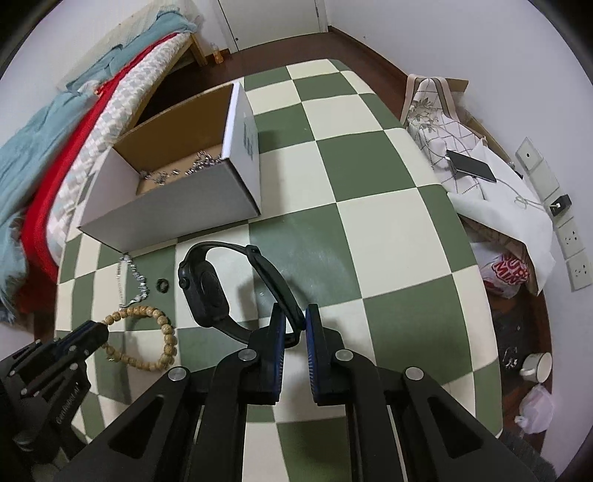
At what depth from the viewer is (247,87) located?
0.954 feet

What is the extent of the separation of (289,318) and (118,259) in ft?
0.752

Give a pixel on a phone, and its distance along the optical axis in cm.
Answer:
(471,165), 43.4 cm

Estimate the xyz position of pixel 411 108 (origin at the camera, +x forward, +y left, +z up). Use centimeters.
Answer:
(48.1, -32.1, 39.7)

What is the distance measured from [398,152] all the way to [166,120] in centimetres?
24.7

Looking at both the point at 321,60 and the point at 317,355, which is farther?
the point at 321,60

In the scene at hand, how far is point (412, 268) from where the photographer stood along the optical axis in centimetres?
15.5

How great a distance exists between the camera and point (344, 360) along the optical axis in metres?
0.071

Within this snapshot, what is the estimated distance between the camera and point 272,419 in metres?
0.133

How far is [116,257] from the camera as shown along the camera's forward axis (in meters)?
0.213

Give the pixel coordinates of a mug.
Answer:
(535, 365)

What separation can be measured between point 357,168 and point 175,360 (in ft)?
0.770

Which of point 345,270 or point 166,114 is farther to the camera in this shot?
point 166,114

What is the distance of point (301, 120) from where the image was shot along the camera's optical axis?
232 millimetres

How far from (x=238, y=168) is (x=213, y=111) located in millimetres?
119

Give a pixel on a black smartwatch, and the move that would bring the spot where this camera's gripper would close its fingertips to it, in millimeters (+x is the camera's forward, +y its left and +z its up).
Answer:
(204, 285), offset (-12, 51, 18)

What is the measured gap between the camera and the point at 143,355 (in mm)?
165

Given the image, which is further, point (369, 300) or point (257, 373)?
point (369, 300)

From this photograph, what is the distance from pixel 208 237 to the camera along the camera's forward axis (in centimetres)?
19.6

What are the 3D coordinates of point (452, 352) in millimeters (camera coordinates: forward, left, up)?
(127, -115, -74)
